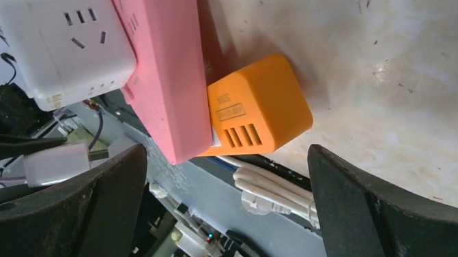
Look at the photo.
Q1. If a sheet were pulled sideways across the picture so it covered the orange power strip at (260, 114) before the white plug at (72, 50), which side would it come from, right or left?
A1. Right

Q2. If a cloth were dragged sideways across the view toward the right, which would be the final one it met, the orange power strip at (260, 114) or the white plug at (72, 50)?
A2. The orange power strip

